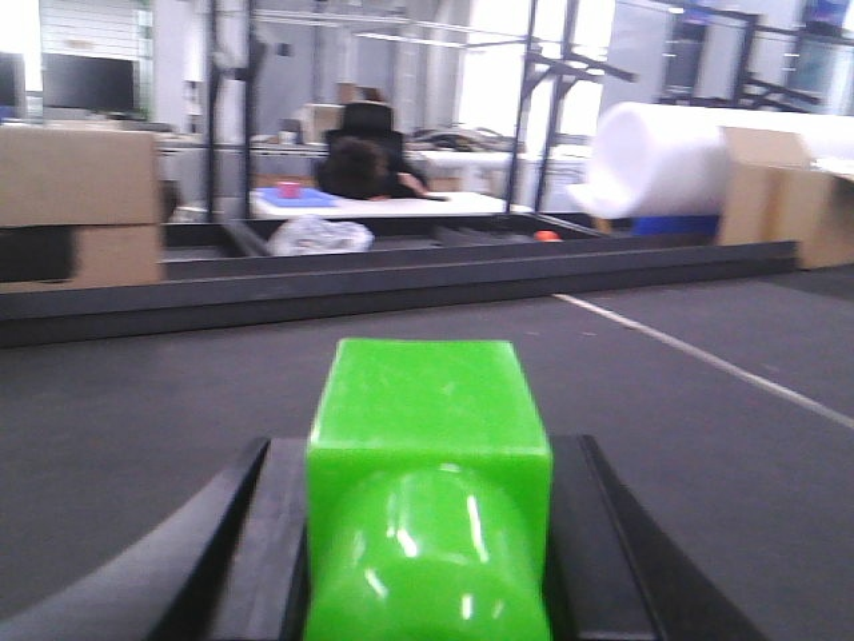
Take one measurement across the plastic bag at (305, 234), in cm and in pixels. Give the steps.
Real span ≈ 26.6 cm
Edge pixels: (270, 237), (370, 231)
Span in the image = sqrt((370 - 270)^2 + (237 - 231)^2) = 100 px
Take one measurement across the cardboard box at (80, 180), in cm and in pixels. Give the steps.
Real span ≈ 11.5 cm
Edge pixels: (80, 130), (80, 223)
Span in the image = 223 - 130 = 93 px
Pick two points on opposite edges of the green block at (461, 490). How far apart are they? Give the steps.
Real span ≈ 3.5 cm
Edge pixels: (308, 489), (548, 491)
Span in the image = sqrt((548 - 308)^2 + (491 - 489)^2) = 240 px
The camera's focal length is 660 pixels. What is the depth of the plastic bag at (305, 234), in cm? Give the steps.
Depth = focal length * real span / span in the image = 660 * 26.6 / 100 = 175.6 cm
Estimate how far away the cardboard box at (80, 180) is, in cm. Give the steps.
Depth = focal length * real span / span in the image = 660 * 11.5 / 93 = 81.6 cm
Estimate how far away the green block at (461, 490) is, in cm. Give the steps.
Depth = focal length * real span / span in the image = 660 * 3.5 / 240 = 9.6 cm
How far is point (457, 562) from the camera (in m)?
0.084
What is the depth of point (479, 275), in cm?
111.2
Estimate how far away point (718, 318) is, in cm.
120.3
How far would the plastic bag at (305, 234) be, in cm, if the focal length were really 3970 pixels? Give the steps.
Depth = focal length * real span / span in the image = 3970 * 26.6 / 100 = 1056.0 cm
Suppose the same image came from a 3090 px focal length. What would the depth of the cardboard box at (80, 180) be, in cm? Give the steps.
Depth = focal length * real span / span in the image = 3090 * 11.5 / 93 = 382.1 cm
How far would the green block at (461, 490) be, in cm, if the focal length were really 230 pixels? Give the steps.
Depth = focal length * real span / span in the image = 230 * 3.5 / 240 = 3.4 cm
